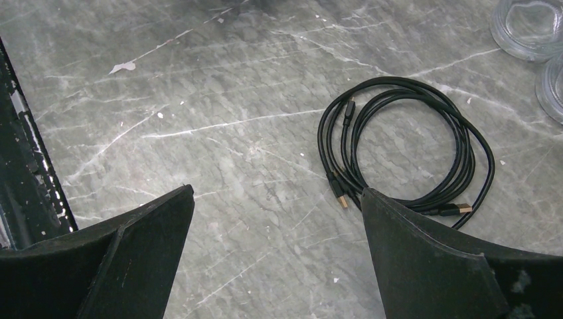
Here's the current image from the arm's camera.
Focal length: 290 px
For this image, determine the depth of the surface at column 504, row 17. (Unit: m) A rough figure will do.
0.35 m.
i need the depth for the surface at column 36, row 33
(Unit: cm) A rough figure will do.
37 cm.
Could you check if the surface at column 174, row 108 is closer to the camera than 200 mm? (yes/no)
No.
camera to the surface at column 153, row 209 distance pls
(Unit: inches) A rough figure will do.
4 in.
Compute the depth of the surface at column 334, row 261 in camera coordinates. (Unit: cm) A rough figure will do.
29 cm.
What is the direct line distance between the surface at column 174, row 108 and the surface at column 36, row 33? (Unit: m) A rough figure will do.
0.22 m.
